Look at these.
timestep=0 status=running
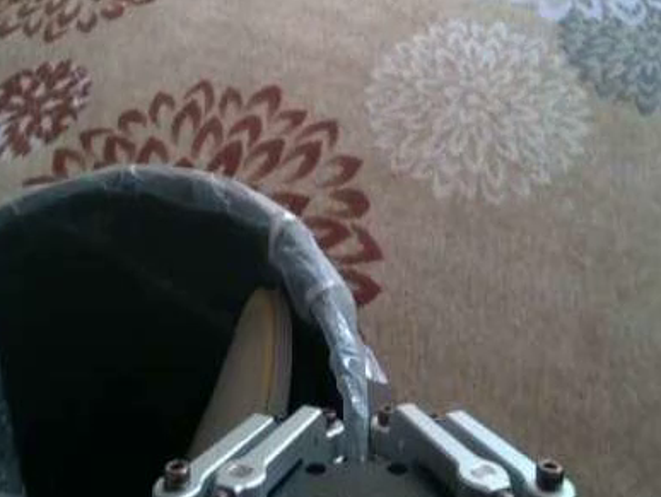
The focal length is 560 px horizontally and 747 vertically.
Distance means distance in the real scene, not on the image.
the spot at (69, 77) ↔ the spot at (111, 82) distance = 92 mm
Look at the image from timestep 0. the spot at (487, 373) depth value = 625 mm
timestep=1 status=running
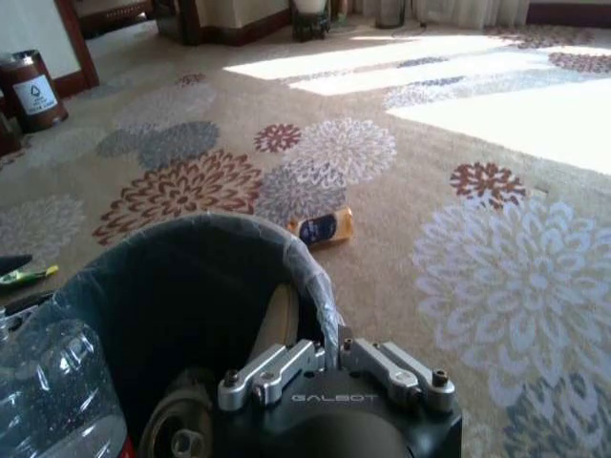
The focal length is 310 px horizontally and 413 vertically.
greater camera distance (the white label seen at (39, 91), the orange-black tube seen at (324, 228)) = the white label
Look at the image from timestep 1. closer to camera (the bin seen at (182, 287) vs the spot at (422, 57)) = the bin seen at (182, 287)
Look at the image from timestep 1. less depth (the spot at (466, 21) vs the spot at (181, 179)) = the spot at (181, 179)
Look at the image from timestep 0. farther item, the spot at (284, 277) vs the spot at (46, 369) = the spot at (46, 369)
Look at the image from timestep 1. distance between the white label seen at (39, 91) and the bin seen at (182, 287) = 2013 mm
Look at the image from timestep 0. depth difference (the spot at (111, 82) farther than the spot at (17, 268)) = 752 mm
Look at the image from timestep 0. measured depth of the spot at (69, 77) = 1003 mm
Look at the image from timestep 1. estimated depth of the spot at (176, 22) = 2642 mm
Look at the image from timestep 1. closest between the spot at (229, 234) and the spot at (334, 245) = the spot at (229, 234)
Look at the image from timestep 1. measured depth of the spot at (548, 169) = 1004 mm
